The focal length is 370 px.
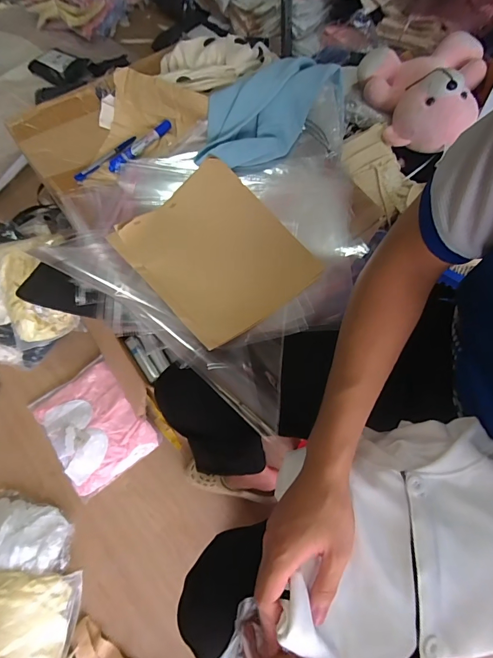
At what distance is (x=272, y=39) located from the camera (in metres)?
1.411

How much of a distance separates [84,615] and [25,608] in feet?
0.432

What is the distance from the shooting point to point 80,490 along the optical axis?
0.984 m

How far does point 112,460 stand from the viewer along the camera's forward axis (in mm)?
1008

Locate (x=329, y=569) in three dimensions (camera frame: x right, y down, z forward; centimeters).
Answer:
(7.5, 21.7, 33.7)

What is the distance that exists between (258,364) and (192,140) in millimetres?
403

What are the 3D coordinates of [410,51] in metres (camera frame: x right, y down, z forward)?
(0.499, -0.840, 1.103)

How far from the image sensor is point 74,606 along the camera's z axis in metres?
0.873

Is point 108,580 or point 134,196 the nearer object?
point 134,196

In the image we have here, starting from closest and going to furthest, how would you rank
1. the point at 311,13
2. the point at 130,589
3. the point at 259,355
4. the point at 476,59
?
the point at 259,355
the point at 476,59
the point at 130,589
the point at 311,13

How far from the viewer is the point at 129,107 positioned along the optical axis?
2.187 ft

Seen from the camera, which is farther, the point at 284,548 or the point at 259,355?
the point at 259,355

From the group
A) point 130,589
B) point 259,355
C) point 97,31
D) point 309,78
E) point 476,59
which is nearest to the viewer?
point 259,355

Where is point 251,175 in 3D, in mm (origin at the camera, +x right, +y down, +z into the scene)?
(9, -264, 634)

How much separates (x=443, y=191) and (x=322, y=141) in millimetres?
369

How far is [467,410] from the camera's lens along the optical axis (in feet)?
1.441

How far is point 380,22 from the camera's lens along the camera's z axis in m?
1.163

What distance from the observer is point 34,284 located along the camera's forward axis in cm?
86.3

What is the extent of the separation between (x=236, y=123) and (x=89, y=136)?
27.7 cm

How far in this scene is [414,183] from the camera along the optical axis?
29.90 inches

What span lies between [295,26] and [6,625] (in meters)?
1.937

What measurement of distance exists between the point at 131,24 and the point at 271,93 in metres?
1.723

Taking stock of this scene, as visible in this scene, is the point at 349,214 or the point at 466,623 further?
the point at 349,214
